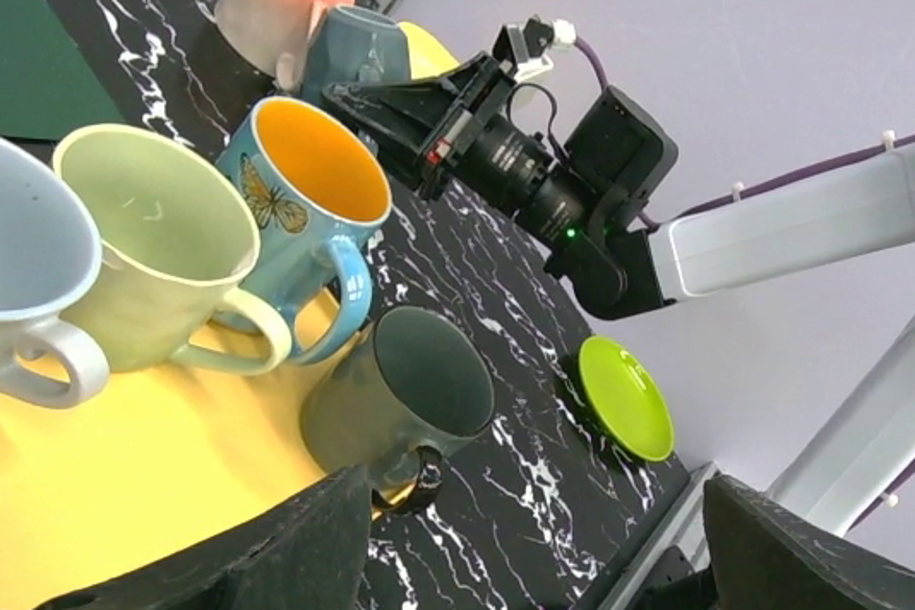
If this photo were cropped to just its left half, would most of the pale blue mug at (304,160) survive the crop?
yes

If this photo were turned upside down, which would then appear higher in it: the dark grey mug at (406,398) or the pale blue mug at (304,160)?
the dark grey mug

